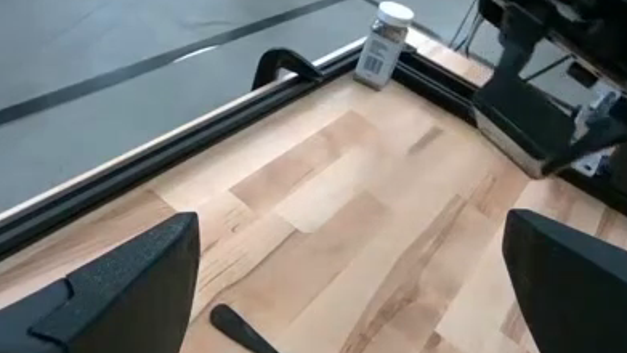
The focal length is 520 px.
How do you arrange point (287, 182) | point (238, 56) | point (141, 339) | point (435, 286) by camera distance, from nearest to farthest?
1. point (141, 339)
2. point (435, 286)
3. point (287, 182)
4. point (238, 56)

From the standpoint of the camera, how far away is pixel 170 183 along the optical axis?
478mm

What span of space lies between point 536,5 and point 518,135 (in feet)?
0.354

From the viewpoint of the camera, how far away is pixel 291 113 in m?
0.607

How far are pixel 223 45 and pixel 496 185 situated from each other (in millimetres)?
1960

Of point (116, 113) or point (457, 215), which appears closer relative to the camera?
point (457, 215)

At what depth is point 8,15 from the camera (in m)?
2.131

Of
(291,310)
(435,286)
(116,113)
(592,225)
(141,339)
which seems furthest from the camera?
(116,113)

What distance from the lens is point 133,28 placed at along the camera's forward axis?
2.282 m

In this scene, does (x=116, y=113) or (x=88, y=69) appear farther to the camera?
(x=88, y=69)

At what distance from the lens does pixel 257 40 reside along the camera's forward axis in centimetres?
245.2

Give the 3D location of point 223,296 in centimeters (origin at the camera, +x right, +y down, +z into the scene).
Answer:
(-7.0, 9.2, 40.8)

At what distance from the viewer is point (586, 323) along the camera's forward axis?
0.082 m

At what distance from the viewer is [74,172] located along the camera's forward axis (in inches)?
62.66

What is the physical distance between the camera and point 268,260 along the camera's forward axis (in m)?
0.443

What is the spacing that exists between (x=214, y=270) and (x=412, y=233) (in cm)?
19.8

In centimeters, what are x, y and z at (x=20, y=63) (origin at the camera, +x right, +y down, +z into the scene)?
(-111.4, -42.9, 192.0)

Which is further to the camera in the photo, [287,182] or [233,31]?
[233,31]

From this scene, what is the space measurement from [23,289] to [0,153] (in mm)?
1438

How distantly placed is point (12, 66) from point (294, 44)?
1.235 m

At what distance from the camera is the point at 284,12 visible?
2.756 metres

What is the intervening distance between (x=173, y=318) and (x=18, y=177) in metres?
1.670

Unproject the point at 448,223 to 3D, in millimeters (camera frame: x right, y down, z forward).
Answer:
(137, 47, 533)
